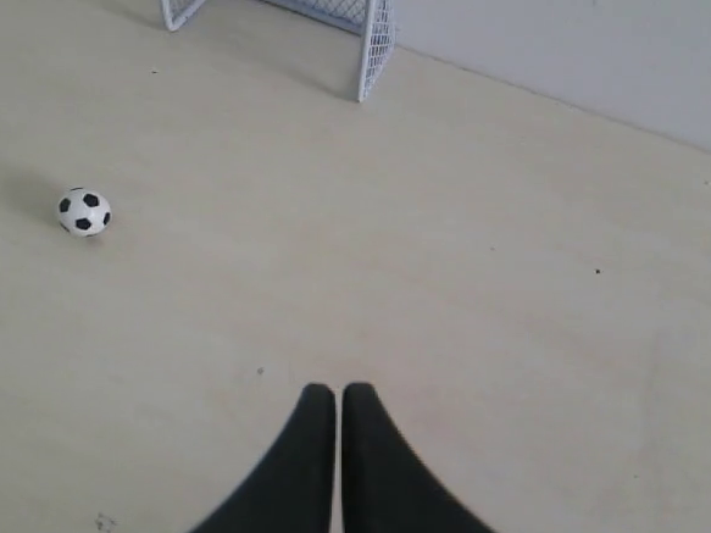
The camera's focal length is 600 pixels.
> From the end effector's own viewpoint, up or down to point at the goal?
It's up.
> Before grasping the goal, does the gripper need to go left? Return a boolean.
false
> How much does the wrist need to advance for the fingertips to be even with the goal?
Approx. 0.436 meters.
